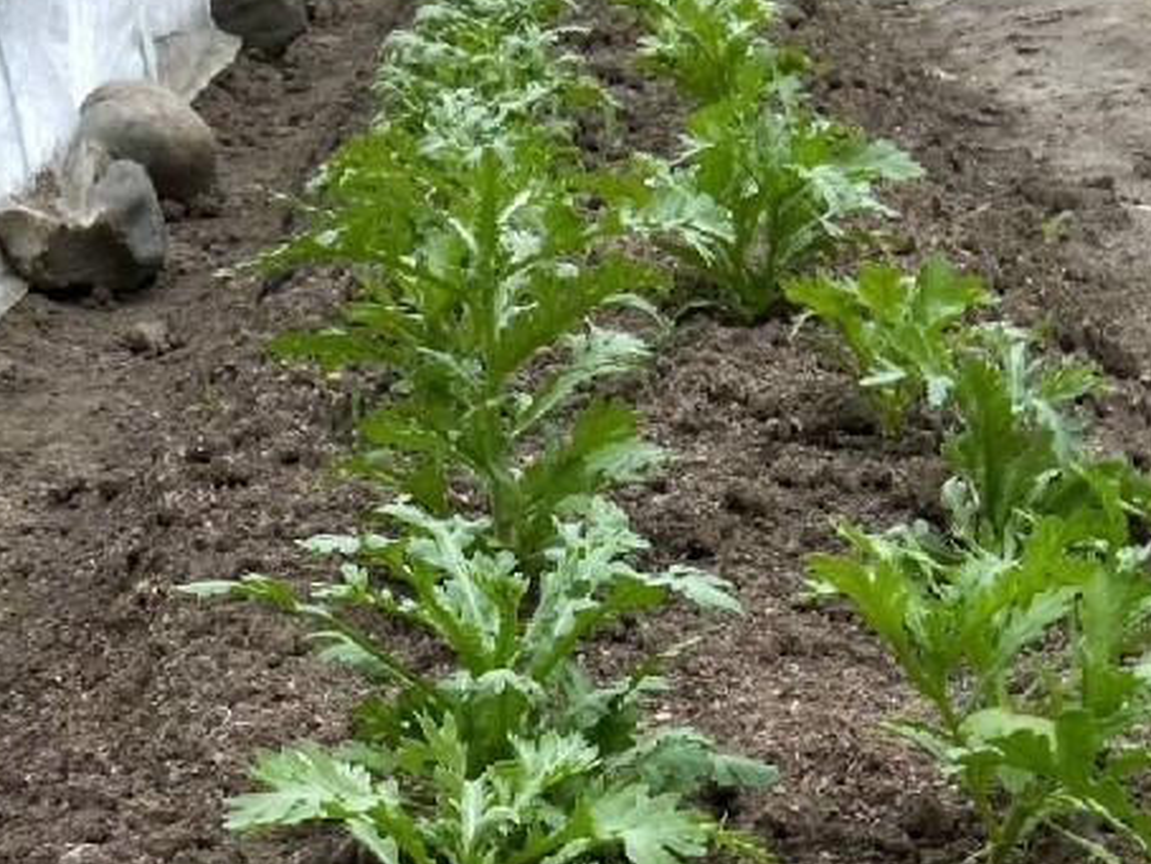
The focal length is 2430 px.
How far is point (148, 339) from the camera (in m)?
6.988
